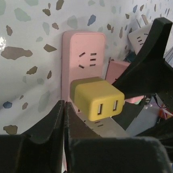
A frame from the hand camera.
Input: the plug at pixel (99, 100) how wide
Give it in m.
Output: 0.051 metres or so.
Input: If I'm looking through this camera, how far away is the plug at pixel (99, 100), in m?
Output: About 0.144 metres from the camera.
